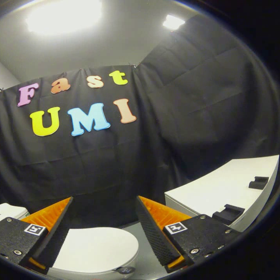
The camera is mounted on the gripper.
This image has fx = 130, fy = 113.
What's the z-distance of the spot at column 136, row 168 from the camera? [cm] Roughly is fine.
118 centimetres
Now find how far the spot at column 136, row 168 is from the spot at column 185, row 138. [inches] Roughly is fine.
22 inches
